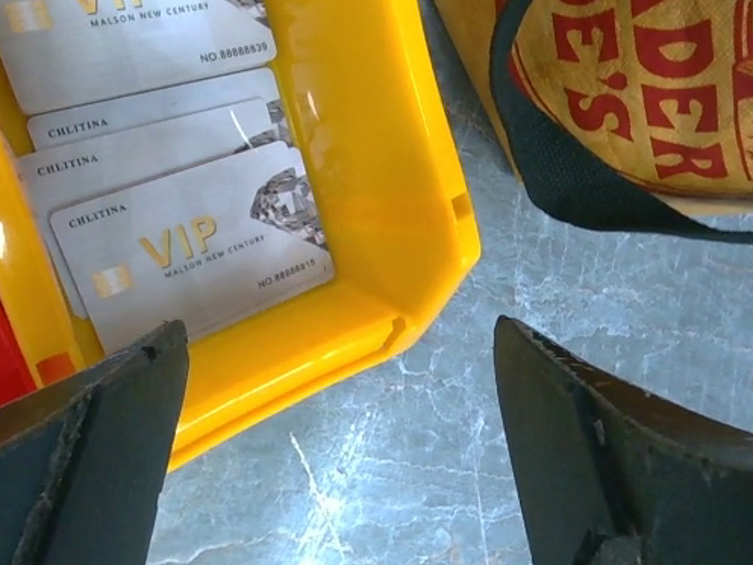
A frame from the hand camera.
Is the credit card @ (x=208, y=244) less than 13 cm from where the fingers end? Yes or no?
yes

hand lined up w/ the yellow bin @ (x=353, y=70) to within 4 cm? Yes or no?
yes

What depth does the camera see the yellow bin at, in cm? Leave out the unit.
18.5

